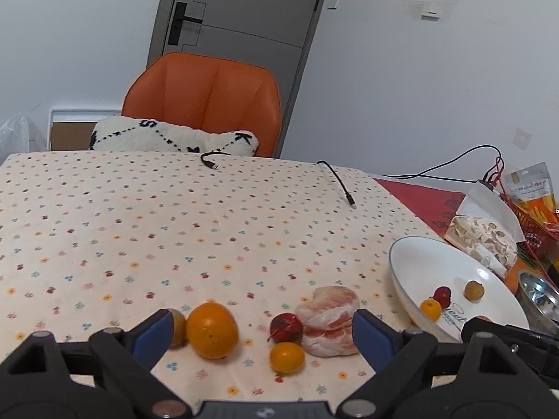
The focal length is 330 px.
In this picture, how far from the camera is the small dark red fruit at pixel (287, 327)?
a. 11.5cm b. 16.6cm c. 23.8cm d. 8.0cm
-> c
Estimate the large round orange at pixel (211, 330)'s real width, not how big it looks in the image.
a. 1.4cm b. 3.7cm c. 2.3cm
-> b
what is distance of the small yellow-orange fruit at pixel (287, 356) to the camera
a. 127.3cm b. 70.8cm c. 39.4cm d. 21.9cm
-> d
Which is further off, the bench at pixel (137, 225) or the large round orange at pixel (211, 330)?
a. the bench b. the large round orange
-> a
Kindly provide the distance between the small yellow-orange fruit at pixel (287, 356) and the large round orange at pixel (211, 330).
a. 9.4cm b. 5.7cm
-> b
